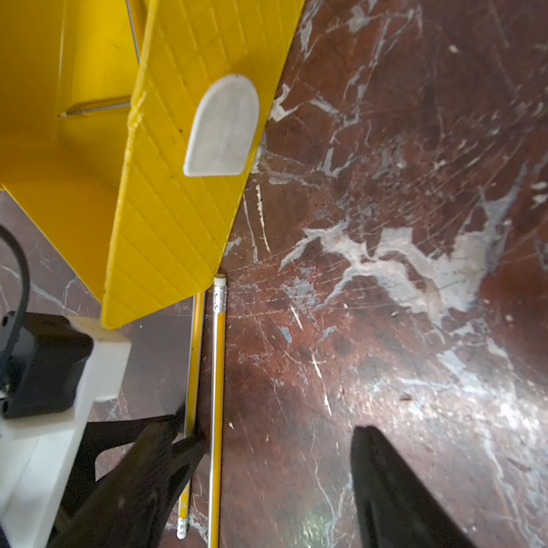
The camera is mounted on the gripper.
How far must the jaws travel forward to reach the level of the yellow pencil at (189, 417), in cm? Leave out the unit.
9.9

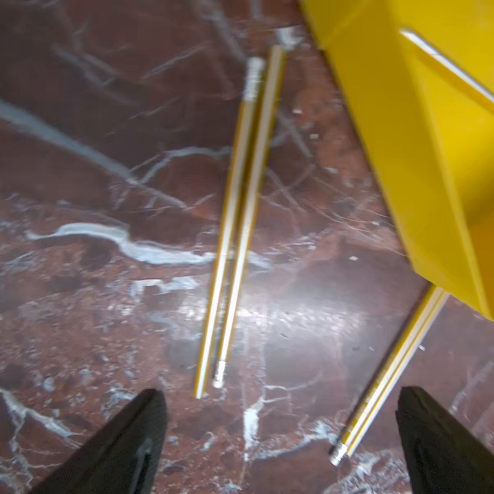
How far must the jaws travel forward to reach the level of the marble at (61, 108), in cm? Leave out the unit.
8.1

